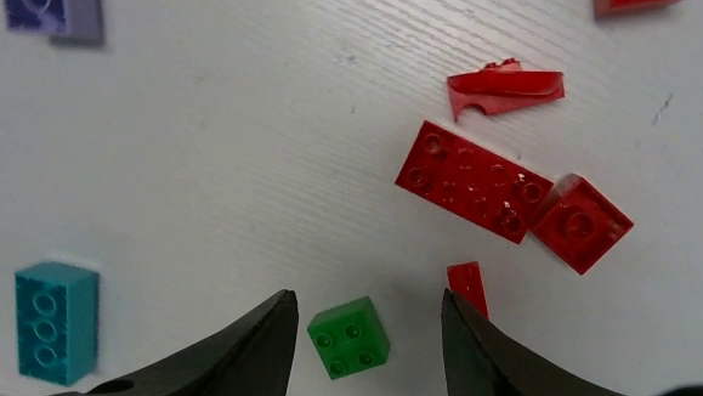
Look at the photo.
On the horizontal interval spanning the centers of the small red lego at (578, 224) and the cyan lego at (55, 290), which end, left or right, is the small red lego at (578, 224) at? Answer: right
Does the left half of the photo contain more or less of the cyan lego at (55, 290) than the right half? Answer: more
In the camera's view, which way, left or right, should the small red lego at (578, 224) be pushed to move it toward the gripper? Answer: left
